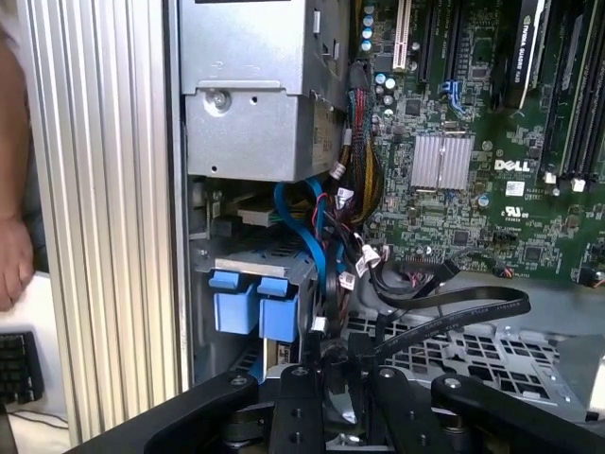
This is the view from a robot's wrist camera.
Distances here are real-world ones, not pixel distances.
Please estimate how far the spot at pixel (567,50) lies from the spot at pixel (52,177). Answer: It's about 51.5 cm.
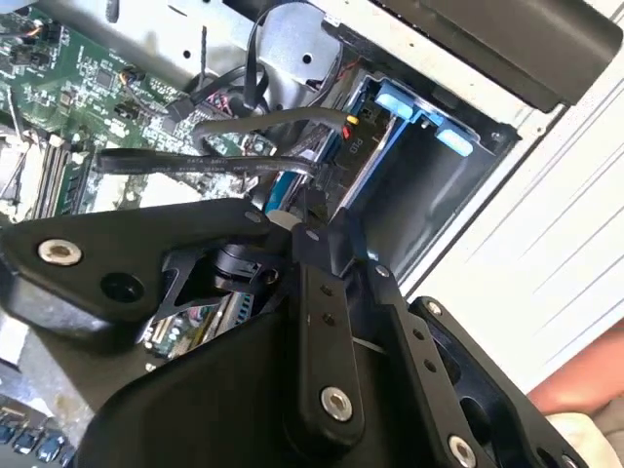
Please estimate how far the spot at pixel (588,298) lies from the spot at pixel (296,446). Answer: It's about 42.5 cm.
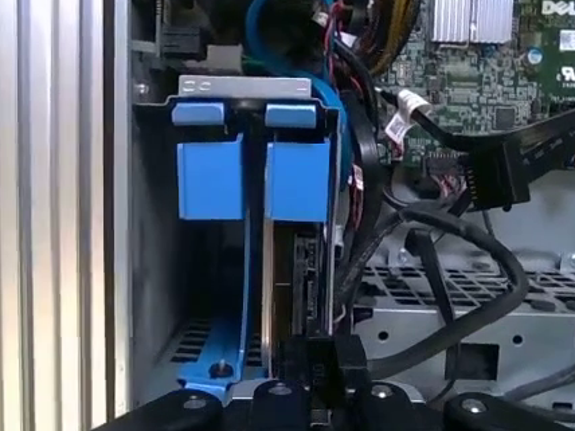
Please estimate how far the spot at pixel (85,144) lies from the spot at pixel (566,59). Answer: It's about 29.2 cm.
